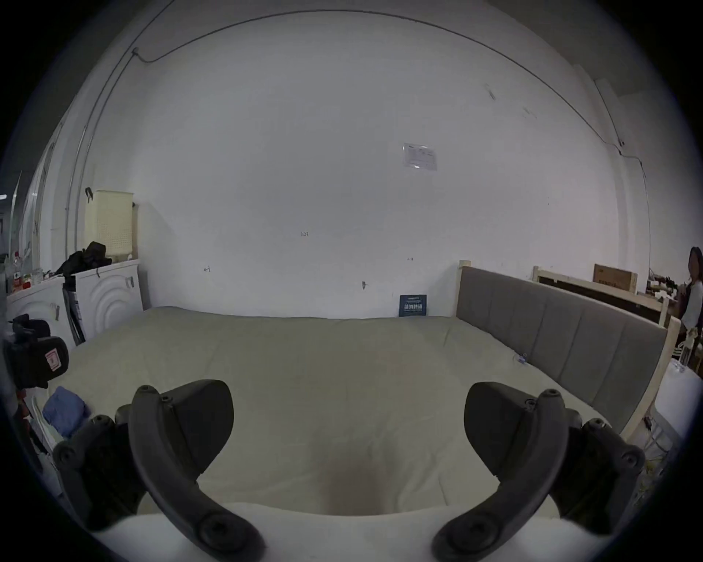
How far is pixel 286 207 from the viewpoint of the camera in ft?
3.508

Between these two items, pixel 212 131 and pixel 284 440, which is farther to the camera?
pixel 212 131

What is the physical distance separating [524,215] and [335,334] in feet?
5.297

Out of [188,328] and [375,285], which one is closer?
[188,328]

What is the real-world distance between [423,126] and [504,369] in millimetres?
1380

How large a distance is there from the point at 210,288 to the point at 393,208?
1.215 meters

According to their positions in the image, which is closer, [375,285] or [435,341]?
[435,341]

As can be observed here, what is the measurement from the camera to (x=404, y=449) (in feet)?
1.112

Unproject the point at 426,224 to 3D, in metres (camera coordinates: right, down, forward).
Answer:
(0.441, -0.338, 1.157)

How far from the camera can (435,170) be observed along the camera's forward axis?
3.601 ft

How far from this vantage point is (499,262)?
123.8cm

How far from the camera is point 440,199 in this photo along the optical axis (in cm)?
113.4

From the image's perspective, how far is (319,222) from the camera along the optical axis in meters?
1.104

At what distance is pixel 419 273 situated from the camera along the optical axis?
1.208 metres

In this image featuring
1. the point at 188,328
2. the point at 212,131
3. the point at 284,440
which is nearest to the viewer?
the point at 284,440

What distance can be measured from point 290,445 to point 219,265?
1.096m

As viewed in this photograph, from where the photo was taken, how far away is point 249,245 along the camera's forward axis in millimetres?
1087

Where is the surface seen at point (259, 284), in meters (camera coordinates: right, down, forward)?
(-0.535, 0.020, 1.132)

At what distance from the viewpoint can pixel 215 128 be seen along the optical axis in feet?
2.973

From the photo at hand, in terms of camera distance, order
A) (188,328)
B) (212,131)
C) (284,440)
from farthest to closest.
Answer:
(212,131)
(188,328)
(284,440)

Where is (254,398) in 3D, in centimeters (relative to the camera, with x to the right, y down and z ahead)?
(-26.3, 31.8, 46.5)

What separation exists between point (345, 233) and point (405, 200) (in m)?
0.401

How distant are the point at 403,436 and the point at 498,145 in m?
1.816
